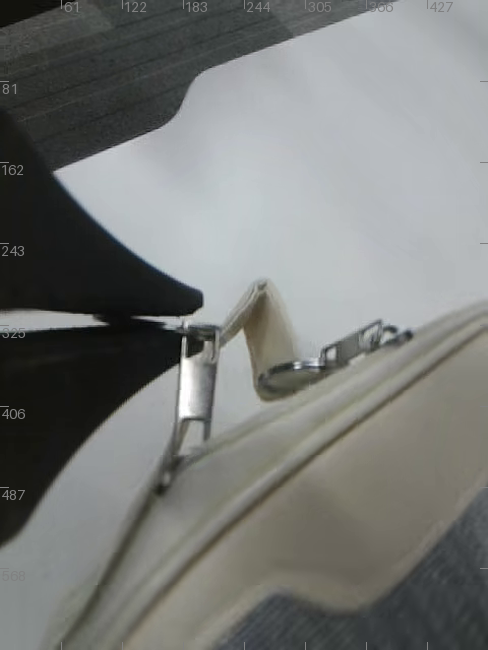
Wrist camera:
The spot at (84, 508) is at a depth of 159 mm.
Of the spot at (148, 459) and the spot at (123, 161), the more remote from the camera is the spot at (123, 161).
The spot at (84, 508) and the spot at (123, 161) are 139 mm apart.
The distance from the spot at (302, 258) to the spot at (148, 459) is 107 mm.
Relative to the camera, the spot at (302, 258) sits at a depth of 222 mm.
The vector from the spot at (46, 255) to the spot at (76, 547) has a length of 122 mm.
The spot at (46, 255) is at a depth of 64 mm.
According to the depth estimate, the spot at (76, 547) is 154 mm from the camera.
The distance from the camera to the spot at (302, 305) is 213 mm.
